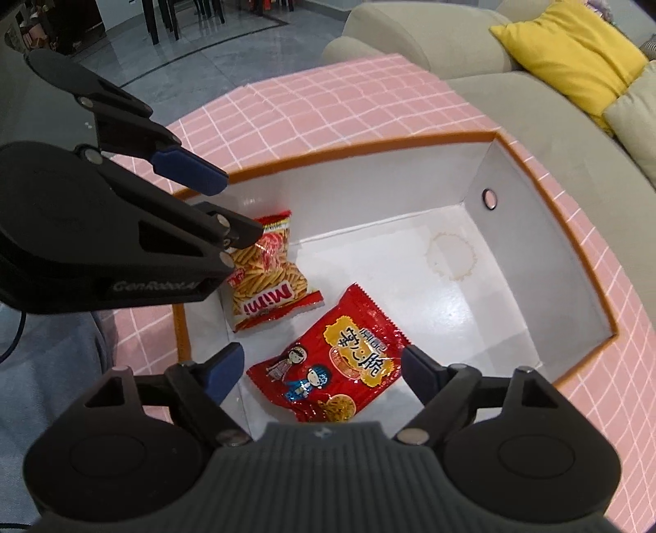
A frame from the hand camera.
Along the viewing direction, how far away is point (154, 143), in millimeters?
Around 118 mm.
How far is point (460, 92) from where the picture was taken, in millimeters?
Around 475 mm.
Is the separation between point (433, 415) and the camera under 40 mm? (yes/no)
No.
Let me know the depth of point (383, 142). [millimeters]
Around 219 mm.
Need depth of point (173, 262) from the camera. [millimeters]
Around 73 mm.
